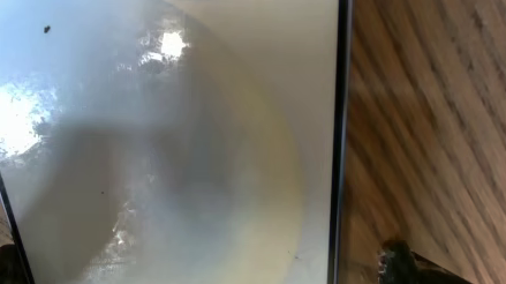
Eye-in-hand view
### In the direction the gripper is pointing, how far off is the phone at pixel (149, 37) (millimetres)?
6

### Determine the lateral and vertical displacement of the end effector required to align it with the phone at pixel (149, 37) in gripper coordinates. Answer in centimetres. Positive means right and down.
-1.2, -5.6

